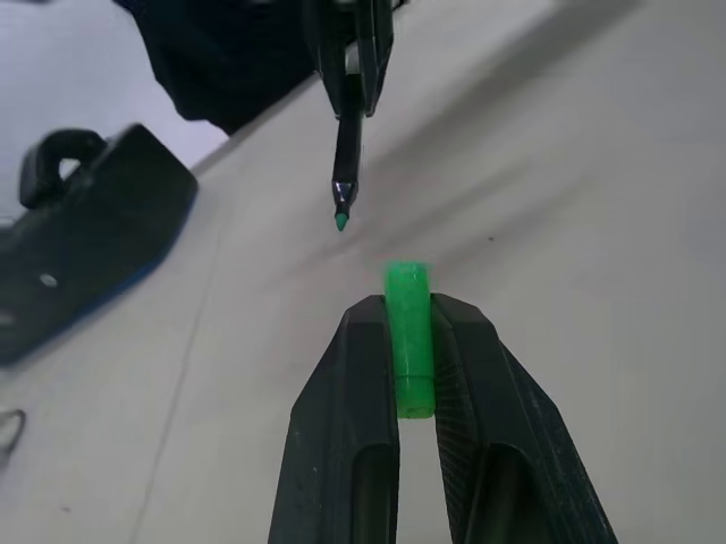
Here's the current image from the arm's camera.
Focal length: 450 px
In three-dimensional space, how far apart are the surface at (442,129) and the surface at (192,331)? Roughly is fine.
about 24cm
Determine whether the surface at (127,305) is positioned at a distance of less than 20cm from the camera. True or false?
false
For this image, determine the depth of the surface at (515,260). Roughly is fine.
about 20cm
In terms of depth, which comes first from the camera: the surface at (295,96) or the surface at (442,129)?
the surface at (442,129)
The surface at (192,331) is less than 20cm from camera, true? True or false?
false
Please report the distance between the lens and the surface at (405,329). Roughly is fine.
about 9cm
